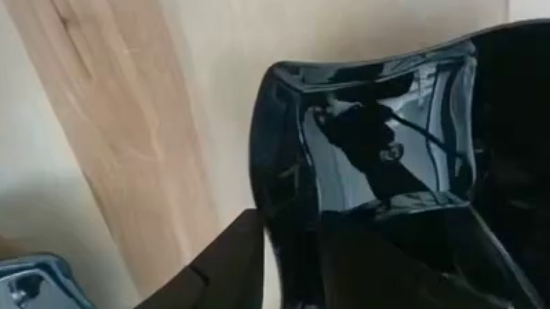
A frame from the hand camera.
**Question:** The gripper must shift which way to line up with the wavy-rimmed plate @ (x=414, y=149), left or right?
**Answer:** Right

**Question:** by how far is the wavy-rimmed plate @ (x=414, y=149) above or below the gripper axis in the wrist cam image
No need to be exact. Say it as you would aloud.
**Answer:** Up: two centimetres

